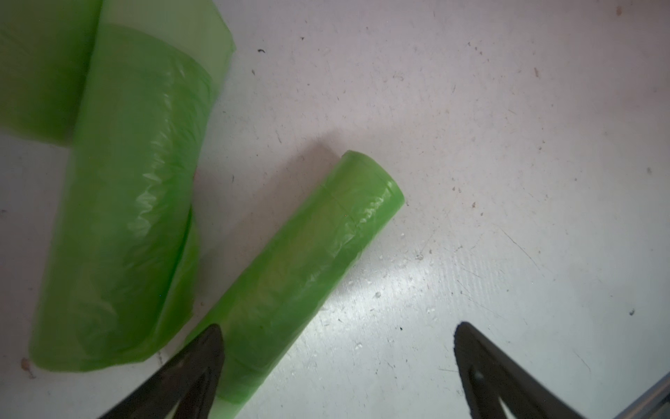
> Where is the long bright green roll at (273,300) relative to my fingertips, in my own frame?
left: 0.028 metres / up: 0.007 metres / forward: 0.012 metres
